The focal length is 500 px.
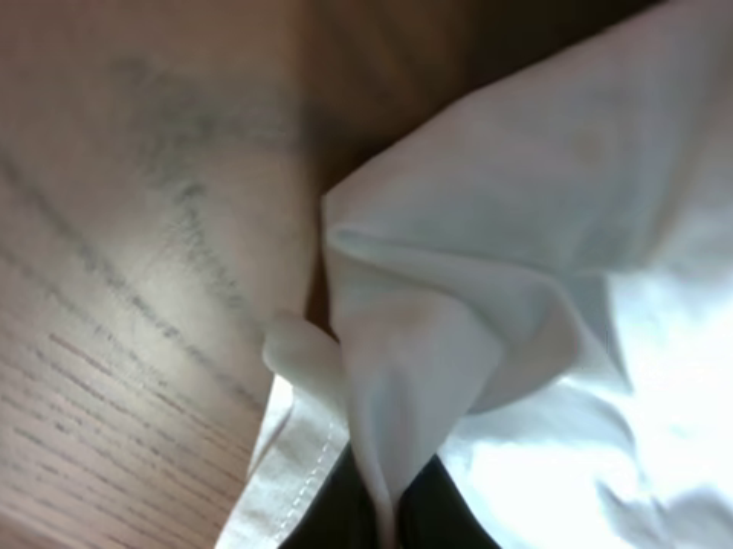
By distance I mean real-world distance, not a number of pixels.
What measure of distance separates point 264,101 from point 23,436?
0.377ft

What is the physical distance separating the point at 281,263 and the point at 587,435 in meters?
0.105

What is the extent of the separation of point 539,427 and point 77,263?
133 millimetres

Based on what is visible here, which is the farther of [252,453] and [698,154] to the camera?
[252,453]

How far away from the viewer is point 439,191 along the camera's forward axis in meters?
0.114

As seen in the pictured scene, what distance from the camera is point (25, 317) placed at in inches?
4.96

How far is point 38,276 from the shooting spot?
12.2 cm

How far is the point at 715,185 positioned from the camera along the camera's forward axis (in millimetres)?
123

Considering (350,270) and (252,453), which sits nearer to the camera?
(350,270)

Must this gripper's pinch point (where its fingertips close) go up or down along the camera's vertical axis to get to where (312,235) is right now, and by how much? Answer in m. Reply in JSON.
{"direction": "up", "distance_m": 0.044}

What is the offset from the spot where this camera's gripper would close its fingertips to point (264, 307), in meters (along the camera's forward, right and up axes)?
(0.036, -0.028, 0.025)

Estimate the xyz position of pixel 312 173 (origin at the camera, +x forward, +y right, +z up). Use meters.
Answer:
(0.119, -0.013, 0.024)

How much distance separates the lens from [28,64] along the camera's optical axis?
10.4cm

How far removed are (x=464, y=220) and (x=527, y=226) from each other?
17 mm

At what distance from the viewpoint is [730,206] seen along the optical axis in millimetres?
126

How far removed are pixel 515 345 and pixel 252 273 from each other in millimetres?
72

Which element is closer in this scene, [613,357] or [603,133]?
[603,133]

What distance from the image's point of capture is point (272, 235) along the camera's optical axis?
124mm

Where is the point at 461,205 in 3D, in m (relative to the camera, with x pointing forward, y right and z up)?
(0.116, 0.022, 0.016)

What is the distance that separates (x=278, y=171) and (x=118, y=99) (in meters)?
0.037

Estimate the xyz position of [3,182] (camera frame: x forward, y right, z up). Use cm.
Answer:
(11.3, -8.1, 2.1)

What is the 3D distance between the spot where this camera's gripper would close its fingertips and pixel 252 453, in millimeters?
66

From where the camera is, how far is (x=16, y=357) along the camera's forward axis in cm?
13.0

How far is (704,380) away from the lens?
0.481 feet

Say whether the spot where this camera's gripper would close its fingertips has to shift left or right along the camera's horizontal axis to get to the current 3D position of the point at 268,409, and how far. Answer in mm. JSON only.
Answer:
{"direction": "left", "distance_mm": 29}
